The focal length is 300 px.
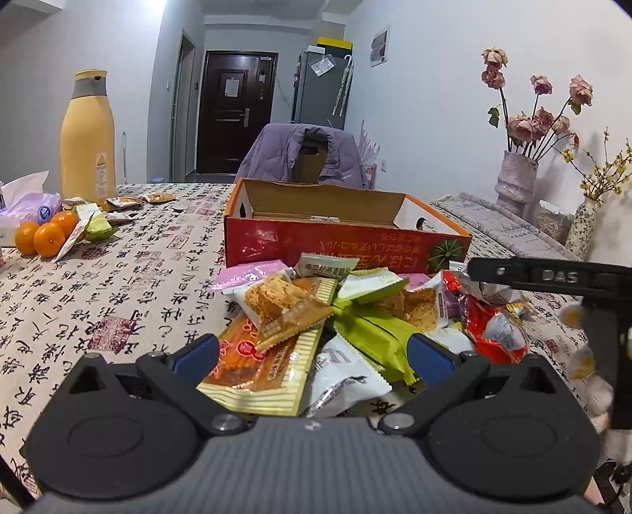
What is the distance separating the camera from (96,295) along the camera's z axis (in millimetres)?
254

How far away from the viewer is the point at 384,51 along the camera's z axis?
74.34 inches

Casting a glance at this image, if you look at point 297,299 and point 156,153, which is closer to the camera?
point 297,299

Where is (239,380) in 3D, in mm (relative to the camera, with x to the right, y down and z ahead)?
(-48, 76, 179)

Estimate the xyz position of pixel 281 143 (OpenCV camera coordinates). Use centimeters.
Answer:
(-14.7, -54.1, 124.9)

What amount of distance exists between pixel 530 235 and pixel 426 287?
25.08 inches

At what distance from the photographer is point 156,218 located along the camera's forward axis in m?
0.476

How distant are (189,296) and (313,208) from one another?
0.320m

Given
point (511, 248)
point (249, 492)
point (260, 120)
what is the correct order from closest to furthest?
1. point (249, 492)
2. point (511, 248)
3. point (260, 120)

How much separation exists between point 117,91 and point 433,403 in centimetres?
308.9

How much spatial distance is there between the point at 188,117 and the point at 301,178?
3.385 metres

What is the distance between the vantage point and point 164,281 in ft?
0.992

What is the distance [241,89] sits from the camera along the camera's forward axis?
4.030 metres

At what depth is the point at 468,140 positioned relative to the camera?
3.717 feet

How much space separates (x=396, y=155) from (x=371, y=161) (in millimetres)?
442

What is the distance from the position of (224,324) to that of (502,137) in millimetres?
1200

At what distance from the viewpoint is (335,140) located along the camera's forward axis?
49.36 inches

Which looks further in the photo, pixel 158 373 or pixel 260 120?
pixel 260 120

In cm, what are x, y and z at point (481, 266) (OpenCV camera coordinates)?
(12.5, 0.2, 19.5)

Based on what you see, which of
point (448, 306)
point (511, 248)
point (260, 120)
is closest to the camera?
point (448, 306)

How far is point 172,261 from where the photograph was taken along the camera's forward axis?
34.4cm

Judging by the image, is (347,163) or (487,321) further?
(347,163)

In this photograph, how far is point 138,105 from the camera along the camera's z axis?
81.42 inches
